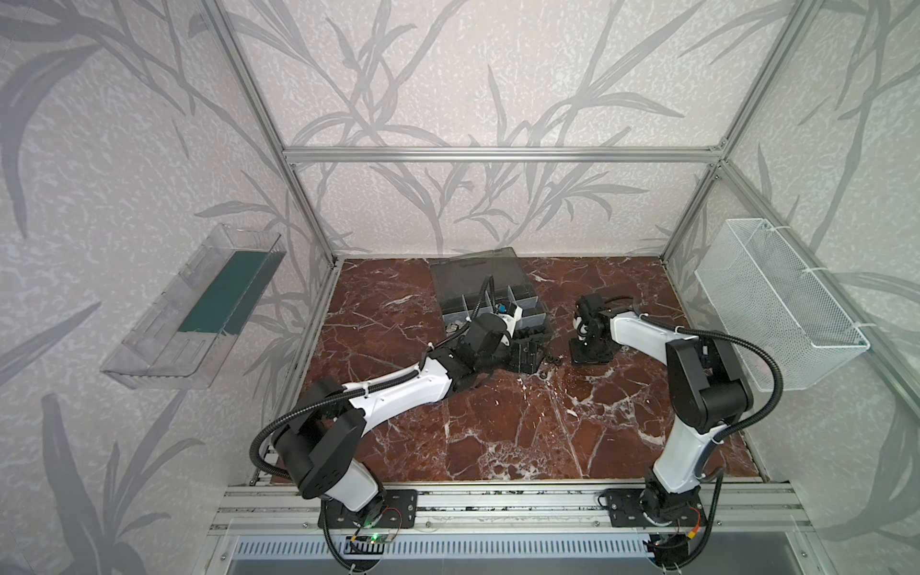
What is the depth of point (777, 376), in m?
0.477
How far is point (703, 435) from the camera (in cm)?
53.4
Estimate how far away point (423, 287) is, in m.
1.154
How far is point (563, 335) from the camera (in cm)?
104.5
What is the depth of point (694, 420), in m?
0.507
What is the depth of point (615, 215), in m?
1.166
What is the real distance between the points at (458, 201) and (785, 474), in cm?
108.1
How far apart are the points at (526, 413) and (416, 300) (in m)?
0.486
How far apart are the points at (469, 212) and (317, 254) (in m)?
0.540
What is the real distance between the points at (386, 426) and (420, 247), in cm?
62.0
